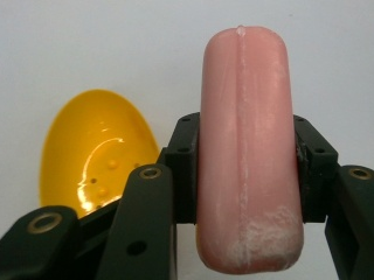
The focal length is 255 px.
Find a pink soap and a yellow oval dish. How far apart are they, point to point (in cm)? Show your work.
Pink soap: at (246, 145), depth ≈ 8.2 cm
Yellow oval dish: at (96, 153), depth ≈ 18.6 cm
Difference across the image ≈ 10.1 cm
Depth difference = 18.6 - 8.2 = 10.4 cm
Total distance = sqrt(difference across the image^2 + depth difference^2) = sqrt(10.1^2 + 10.4^2) = 14.5 cm
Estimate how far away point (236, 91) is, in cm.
8.7
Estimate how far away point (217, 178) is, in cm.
8.0
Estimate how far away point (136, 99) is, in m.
0.236
